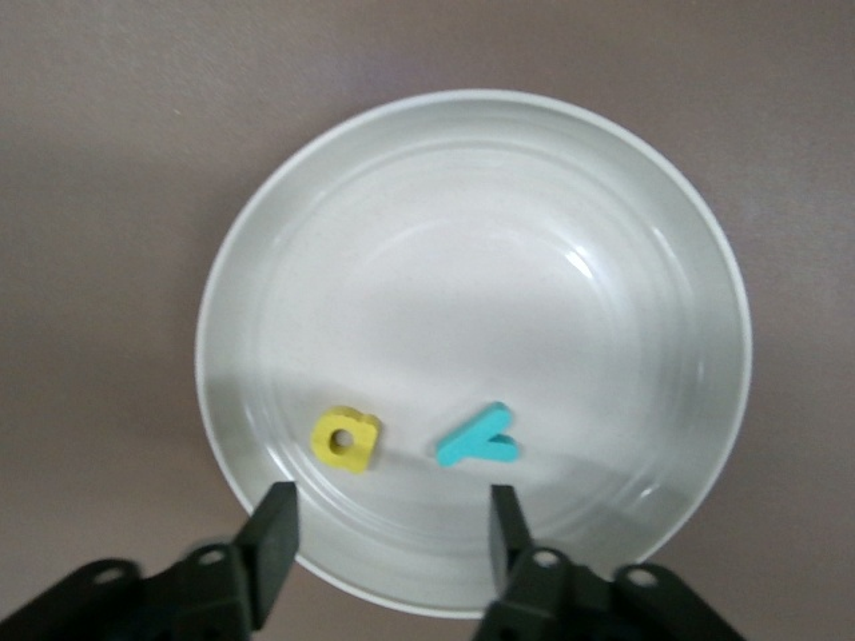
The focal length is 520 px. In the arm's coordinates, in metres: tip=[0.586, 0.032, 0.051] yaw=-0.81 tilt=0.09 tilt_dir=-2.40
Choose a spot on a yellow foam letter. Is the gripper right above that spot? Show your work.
Yellow foam letter: at (349, 438)
Spot straight below the gripper: (403, 444)
Offset right in the picture ≈ -0.022 m
Offset up in the picture ≈ 0.003 m
Picture right, in the arm's axes = (cos(yaw), sin(yaw)) = (cos(-0.81), sin(-0.81)) = (0.689, -0.724)
Picture up, in the arm's axes = (-sin(yaw), cos(yaw)) = (0.724, 0.689)
Move = offset right × picture right + offset up × picture up = -0.022 × (0.689, -0.724) + 0.003 × (0.724, 0.689) = (-0.013, 0.018) m
New position = tip + move = (0.586, 0.032) + (-0.013, 0.018) = (0.573, 0.050) m
Length of the move = √((-0.013)² + 0.018²) = 0.022 m
Lined up (within 0.02 m)? 0.022 ≥ 0.02, so no
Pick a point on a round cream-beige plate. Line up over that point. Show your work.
Round cream-beige plate: at (474, 148)
Spot straight below the gripper: (403, 444)
Offset right in the picture ≈ 0.028 m
Offset up in the picture ≈ 0.115 m
Picture right, in the arm's axes = (cos(yaw), sin(yaw)) = (cos(-0.81), sin(-0.81)) = (0.689, -0.724)
Picture up, in the arm's axes = (-sin(yaw), cos(yaw)) = (0.724, 0.689)
Move = offset right × picture right + offset up × picture up = 0.028 × (0.689, -0.724) + 0.115 × (0.724, 0.689) = (0.103, 0.059) m
New position = tip + move = (0.586, 0.032) + (0.103, 0.059) = (0.689, 0.091) m
Length of the move = √(0.103² + 0.059²) = 0.119 m
Lined up to begin with (within 0.02 m)? 0.119 ≥ 0.02, so no
